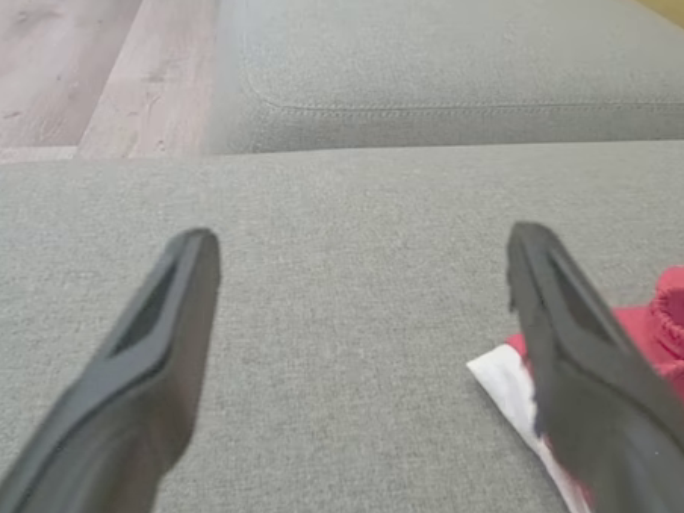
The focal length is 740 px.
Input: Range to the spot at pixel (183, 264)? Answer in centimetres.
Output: about 9.6 cm
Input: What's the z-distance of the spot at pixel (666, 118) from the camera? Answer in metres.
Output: about 0.687 m
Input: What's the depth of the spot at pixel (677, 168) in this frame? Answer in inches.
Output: about 18.5 in
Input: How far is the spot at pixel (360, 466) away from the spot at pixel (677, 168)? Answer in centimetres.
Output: about 31.9 cm
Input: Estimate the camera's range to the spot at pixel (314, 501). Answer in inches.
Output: about 10.2 in
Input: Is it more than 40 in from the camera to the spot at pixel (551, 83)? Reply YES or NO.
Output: NO
